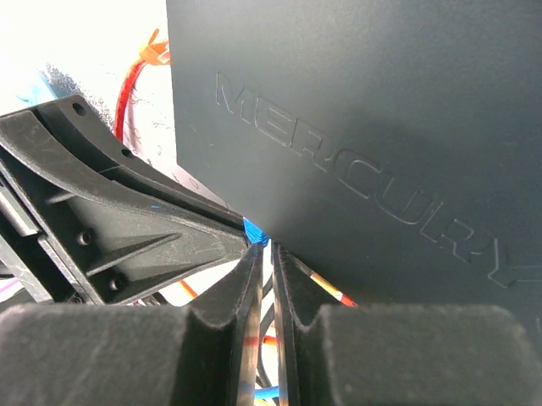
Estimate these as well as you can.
**fingertips—the blue plug distance (m)? Leave out the unit.**
0.009

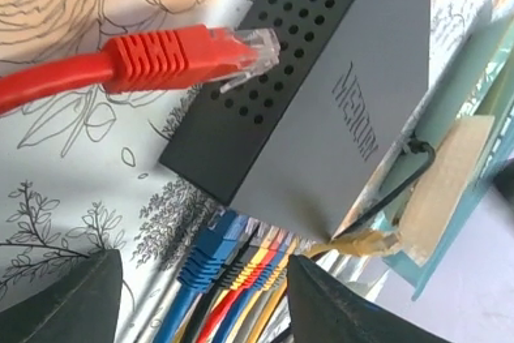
**fingertips—the single switch @ (320, 80) distance (m)? Leave out the unit.**
0.061

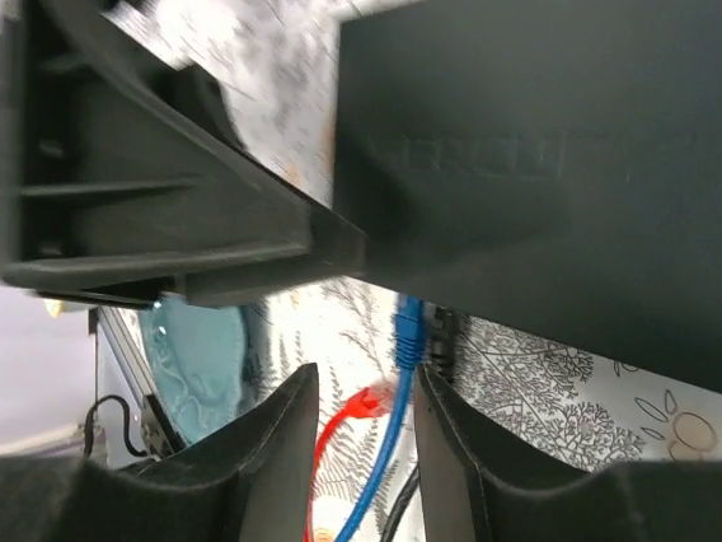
**fingertips—the blue plug @ (408, 331) distance (m)? Leave out the unit.**
0.051

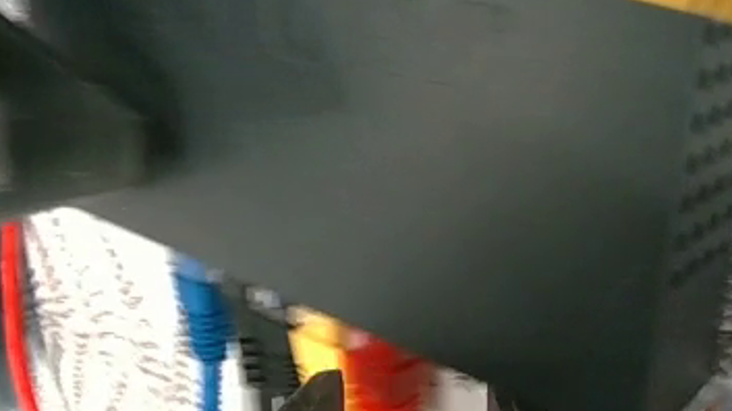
**fingertips—the red plug @ (382, 380) distance (m)? Leave out the unit.**
0.012

